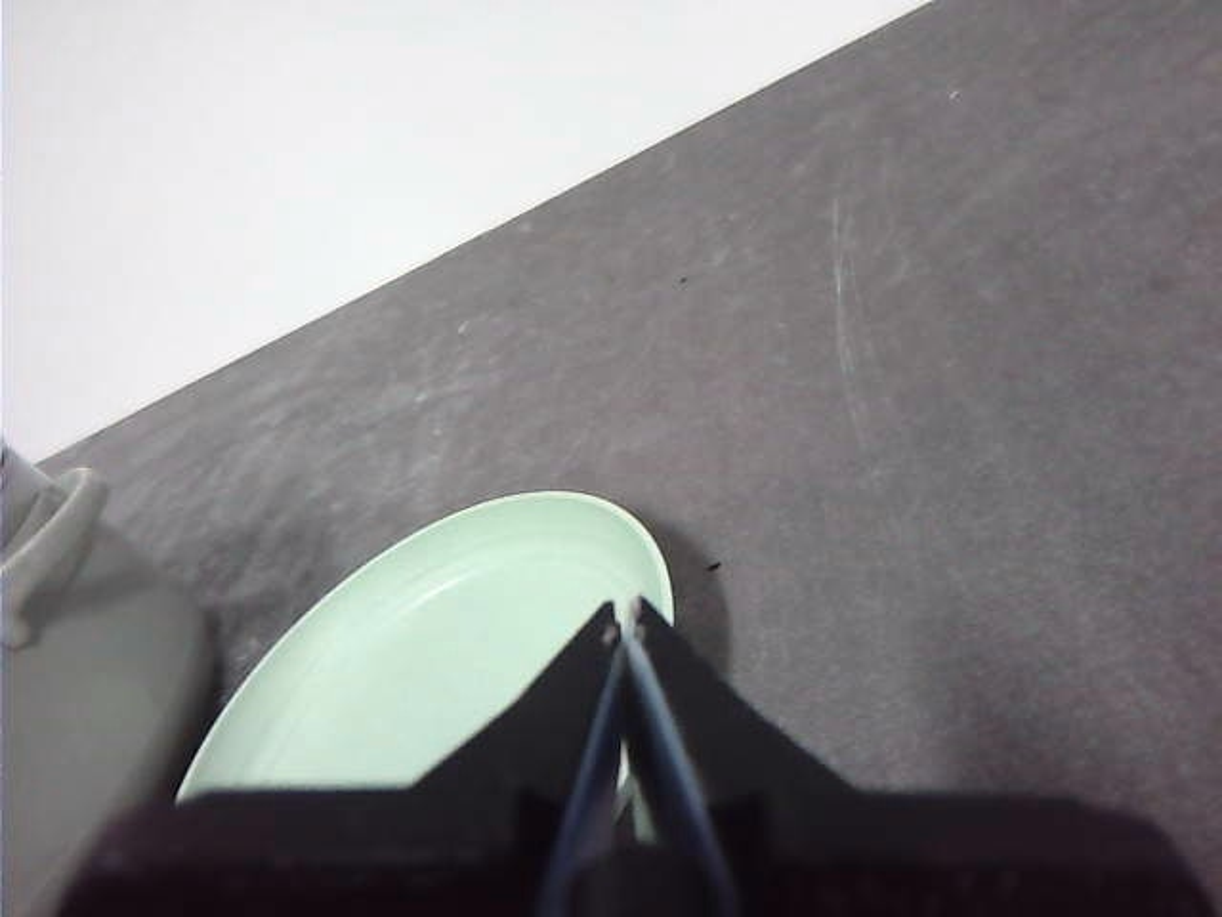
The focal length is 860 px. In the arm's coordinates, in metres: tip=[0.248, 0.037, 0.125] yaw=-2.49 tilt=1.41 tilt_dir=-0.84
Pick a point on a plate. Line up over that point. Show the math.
Plate: at (440, 650)
Going straight down, the gripper lands: below the picture
Gap right in the picture: about -0.131 m
Gap up in the picture: about 0.151 m
Picture right, in the arm's axes = (cos(yaw), sin(yaw)) = (cos(-2.49), sin(-2.49)) = (-0.795, -0.606)
Picture up, in the arm's axes = (-sin(yaw), cos(yaw)) = (0.606, -0.795)
Move = gap right * picture right + gap up * picture up = -0.131 * (-0.795, -0.606) + 0.151 * (0.606, -0.795) = (0.196, -0.041) m
Target = tip + move = (0.248, 0.037) + (0.196, -0.041) = (0.444, -0.004) m
Distance to move = sqrt(0.196^2 + (-0.041)^2) = 0.200 m
Lined up before moving (within 0.02 m)? 0.200 >= 0.02, so no
